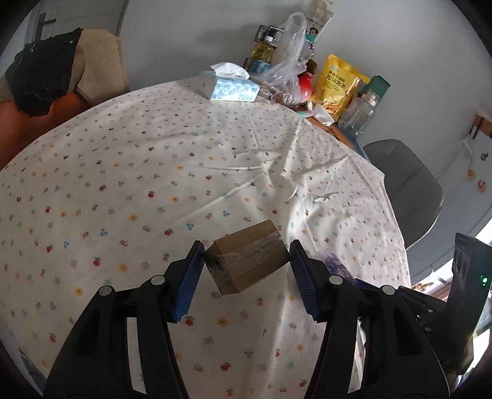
How much jaw opening does the small taped box located at (247,261) require? Report lengths in mm. Return JSON.
Answer:
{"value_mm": 31}
What depth would a depth sensor at the camera report for the tissue box located at (231,86)? Report lengths in mm. Return JSON.
Answer:
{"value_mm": 393}
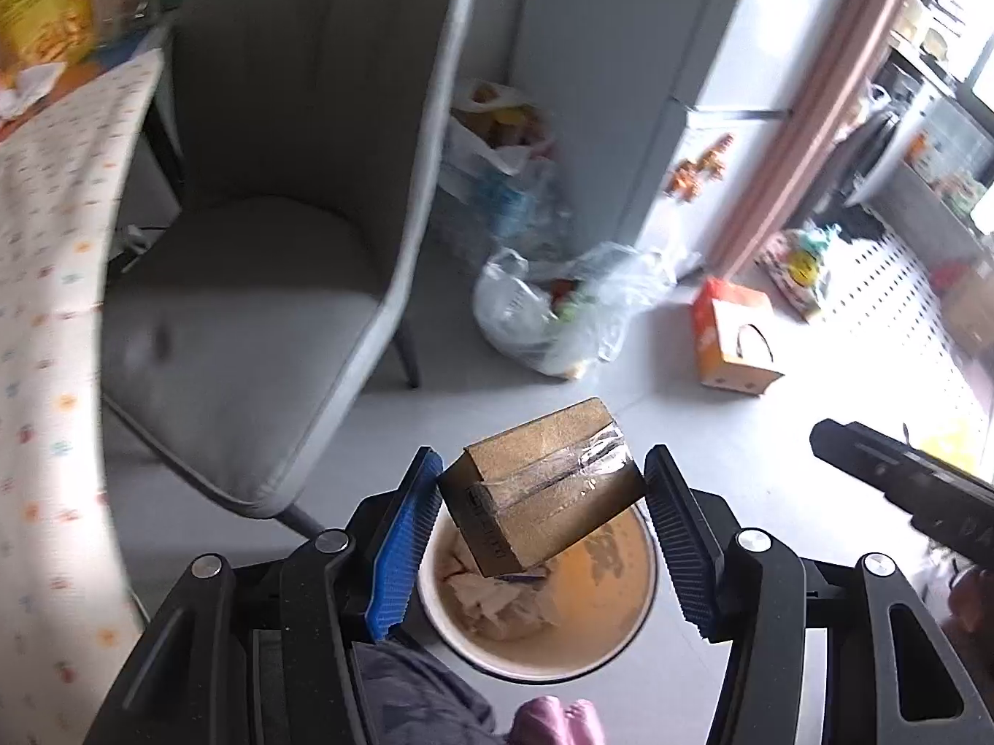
What depth would a depth sensor at the camera report for the box? Report lengths in mm. Return JSON.
Answer:
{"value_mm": 95}
